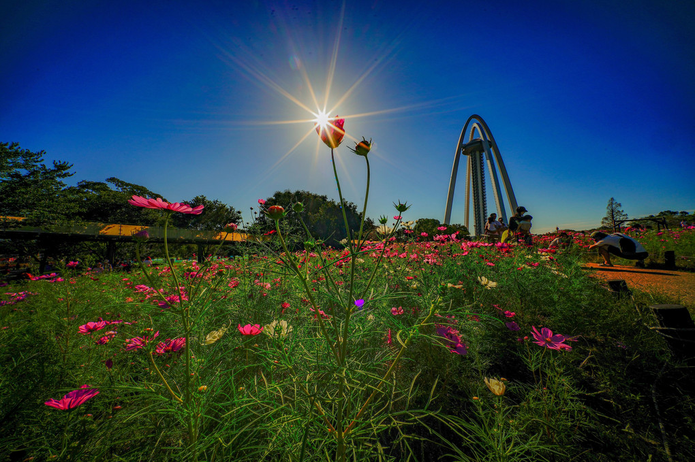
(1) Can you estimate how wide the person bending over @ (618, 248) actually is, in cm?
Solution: 52.9 centimeters
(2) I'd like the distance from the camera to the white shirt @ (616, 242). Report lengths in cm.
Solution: 445.3 centimeters
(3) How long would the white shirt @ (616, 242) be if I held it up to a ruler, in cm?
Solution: 77.0 centimeters
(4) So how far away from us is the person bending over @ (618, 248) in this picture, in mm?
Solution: 4440 millimeters
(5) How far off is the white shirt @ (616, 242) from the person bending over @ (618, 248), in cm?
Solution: 8.7 centimeters
